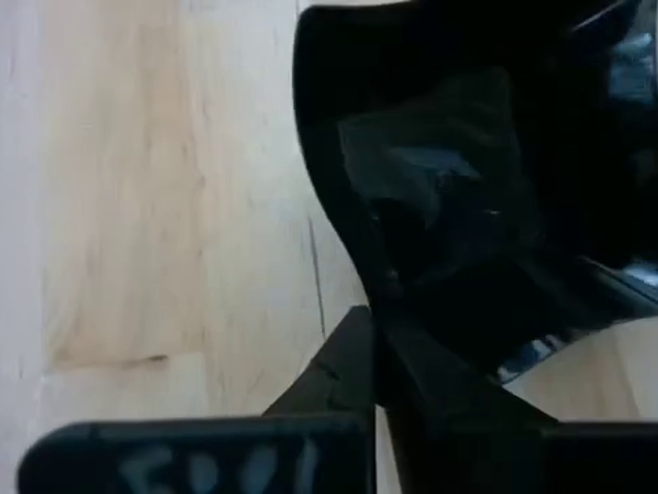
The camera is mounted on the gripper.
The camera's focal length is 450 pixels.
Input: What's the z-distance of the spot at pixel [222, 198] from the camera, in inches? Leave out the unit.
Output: 5.4
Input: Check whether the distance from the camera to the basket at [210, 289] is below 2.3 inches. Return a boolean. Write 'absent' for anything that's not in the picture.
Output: absent
